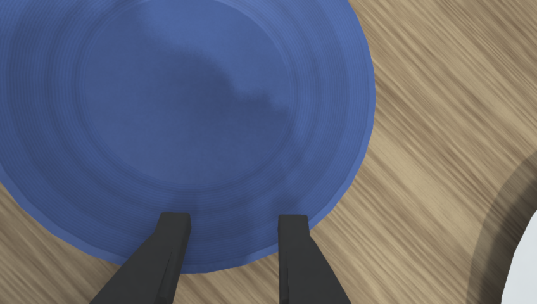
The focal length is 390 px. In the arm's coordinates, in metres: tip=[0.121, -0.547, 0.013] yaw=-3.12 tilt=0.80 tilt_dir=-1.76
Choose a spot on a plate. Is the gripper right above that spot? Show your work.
Plate: pixel (182, 119)
Where the gripper would land, going straight down: (228, 223)
Offset right in the image ≈ -0.021 m
Offset up in the image ≈ 0.044 m
Image right, in the arm's axes = (cos(yaw), sin(yaw)) = (cos(-3.12), sin(-3.12)) = (-1.000, -0.022)
Image up, in the arm's axes = (-sin(yaw), cos(yaw)) = (0.022, -1.000)
Move = offset right × image right + offset up × image up = -0.021 × (-1.000, -0.022) + 0.044 × (0.022, -1.000) = (0.022, -0.044) m
Goal = tip + move = (0.121, -0.547) + (0.022, -0.044) = (0.143, -0.591) m
Length of the move = √(0.022² + (-0.044)²) = 0.049 m
Lined up (within 0.02 m)? 0.049 ≥ 0.02, so no
